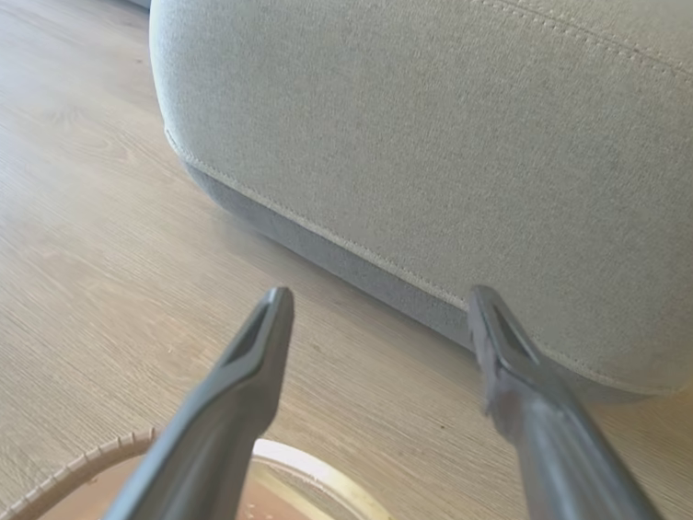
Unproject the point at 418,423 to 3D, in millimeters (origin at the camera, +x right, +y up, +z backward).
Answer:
(68, -156, -433)

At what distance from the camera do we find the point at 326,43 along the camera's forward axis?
0.330 metres

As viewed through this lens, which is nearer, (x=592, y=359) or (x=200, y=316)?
(x=592, y=359)

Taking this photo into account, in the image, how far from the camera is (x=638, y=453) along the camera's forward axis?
43.5cm

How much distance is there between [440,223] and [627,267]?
0.136 metres

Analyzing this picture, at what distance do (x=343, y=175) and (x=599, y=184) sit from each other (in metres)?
0.197

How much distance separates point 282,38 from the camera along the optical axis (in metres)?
0.348

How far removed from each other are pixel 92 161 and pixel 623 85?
25.43 inches

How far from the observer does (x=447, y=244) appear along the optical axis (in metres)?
0.358

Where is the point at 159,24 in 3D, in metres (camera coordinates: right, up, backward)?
(-0.167, 0.212, -0.413)

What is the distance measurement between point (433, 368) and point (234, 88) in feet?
1.095

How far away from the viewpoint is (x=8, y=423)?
0.391 m

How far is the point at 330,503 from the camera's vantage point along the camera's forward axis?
243 mm

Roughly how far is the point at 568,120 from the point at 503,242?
98 millimetres

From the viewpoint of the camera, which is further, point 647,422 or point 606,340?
point 647,422

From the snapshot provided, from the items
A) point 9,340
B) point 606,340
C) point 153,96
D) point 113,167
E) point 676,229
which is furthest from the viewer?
point 153,96

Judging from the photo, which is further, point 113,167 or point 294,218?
point 113,167

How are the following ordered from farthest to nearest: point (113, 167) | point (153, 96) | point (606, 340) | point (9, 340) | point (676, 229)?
point (153, 96) → point (113, 167) → point (9, 340) → point (606, 340) → point (676, 229)

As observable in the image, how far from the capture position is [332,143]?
14.51 inches

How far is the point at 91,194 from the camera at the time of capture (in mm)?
598

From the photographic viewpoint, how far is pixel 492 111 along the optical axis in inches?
11.32

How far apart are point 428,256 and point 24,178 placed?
0.533 metres

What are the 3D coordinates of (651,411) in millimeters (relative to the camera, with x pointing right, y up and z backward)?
(340, -171, -475)
